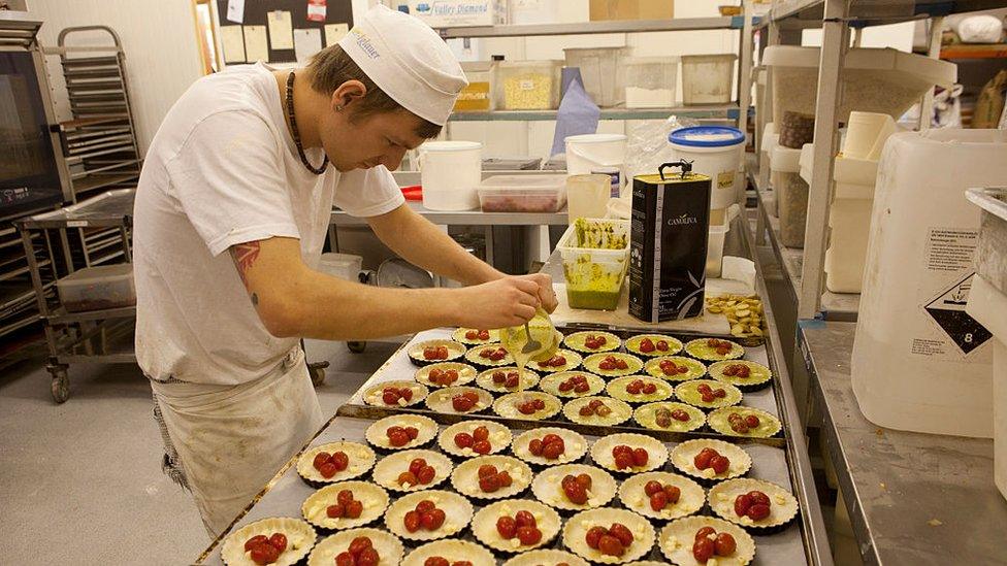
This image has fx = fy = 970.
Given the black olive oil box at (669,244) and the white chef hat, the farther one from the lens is the black olive oil box.
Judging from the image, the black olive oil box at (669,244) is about 1 foot long.
